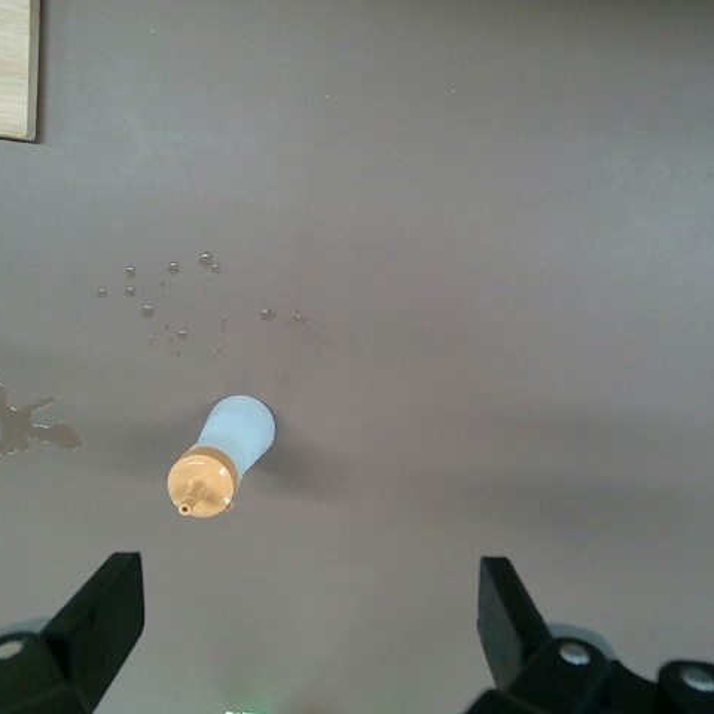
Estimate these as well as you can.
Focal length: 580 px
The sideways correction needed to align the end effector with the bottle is 89 mm left.
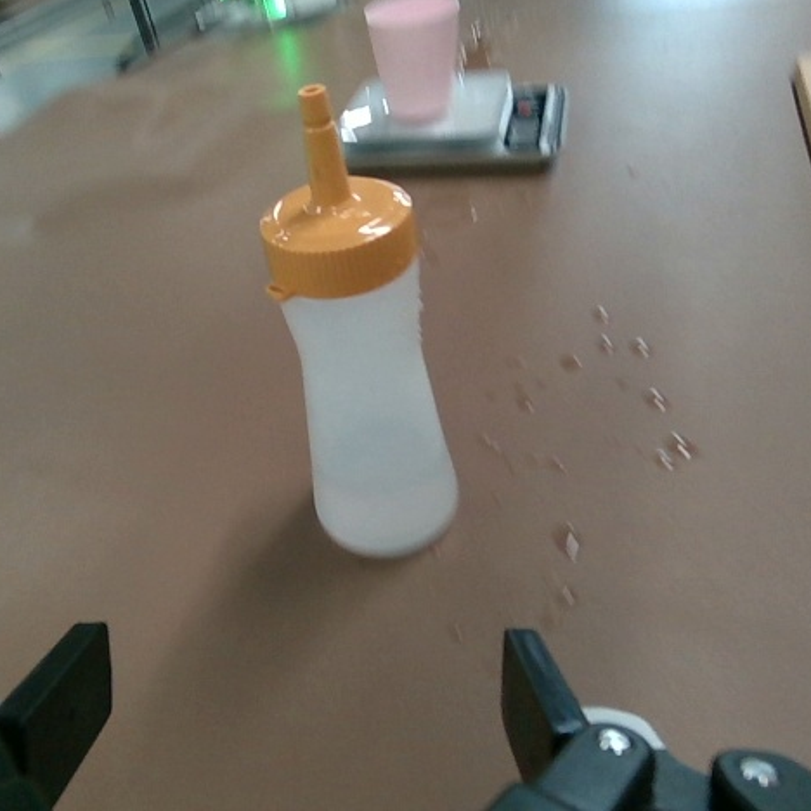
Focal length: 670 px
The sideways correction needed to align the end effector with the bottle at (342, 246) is 7 mm right.
